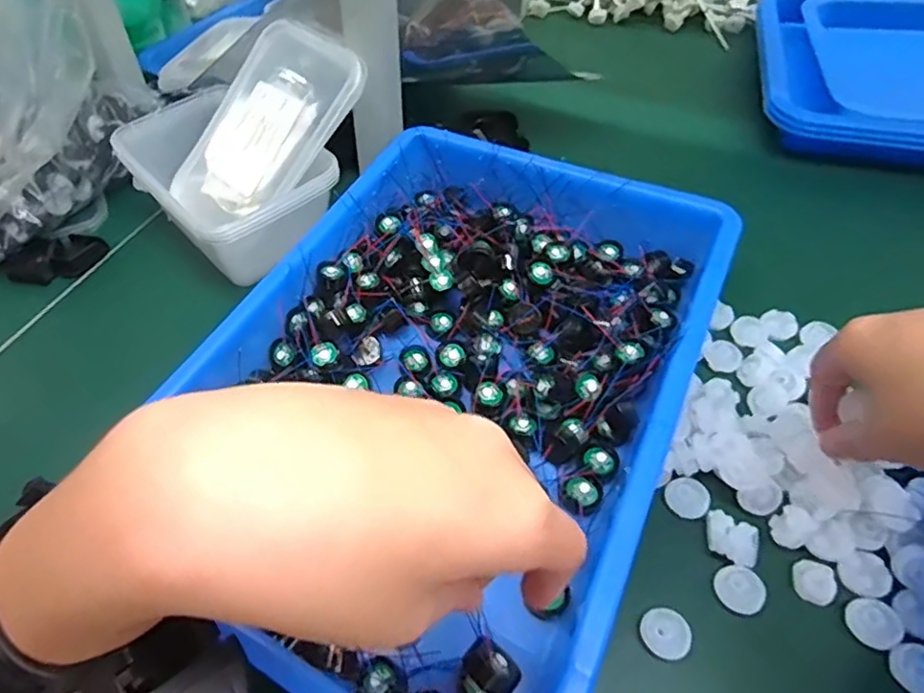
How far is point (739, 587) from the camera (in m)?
0.30
